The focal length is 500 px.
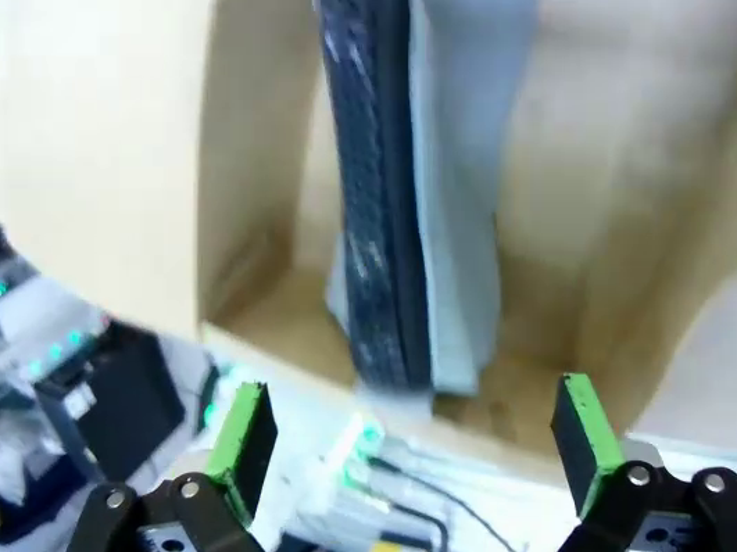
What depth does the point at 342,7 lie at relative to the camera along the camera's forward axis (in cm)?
11.3

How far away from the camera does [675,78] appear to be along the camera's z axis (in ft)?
0.559

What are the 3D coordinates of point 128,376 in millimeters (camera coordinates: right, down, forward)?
(-964, 405, 1849)

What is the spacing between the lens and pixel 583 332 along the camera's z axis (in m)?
0.240

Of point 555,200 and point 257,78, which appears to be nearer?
point 257,78

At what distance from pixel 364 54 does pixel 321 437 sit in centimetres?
40.2

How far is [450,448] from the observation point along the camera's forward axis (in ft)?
0.659

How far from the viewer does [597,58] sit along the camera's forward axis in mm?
180

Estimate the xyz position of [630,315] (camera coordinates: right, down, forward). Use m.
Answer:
(0.127, 0.020, 0.223)

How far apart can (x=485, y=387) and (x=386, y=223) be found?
0.122m

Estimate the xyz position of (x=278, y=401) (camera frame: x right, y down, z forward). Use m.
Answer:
(-0.084, 0.117, 0.457)

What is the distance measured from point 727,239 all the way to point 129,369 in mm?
2066

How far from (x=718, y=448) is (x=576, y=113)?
0.710ft

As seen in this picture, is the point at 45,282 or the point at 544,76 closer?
the point at 544,76

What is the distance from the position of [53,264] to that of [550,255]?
0.855 feet

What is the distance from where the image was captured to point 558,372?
0.799 ft

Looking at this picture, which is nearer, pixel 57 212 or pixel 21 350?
pixel 57 212

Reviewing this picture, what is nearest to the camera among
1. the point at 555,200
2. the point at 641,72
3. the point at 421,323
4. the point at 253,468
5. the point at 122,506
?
the point at 122,506

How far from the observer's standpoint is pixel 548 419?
207mm

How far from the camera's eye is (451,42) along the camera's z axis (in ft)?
0.448

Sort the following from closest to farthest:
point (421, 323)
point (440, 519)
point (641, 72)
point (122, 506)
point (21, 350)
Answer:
point (122, 506), point (421, 323), point (641, 72), point (440, 519), point (21, 350)

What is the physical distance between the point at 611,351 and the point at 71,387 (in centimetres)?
188.5

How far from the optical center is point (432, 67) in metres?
0.121
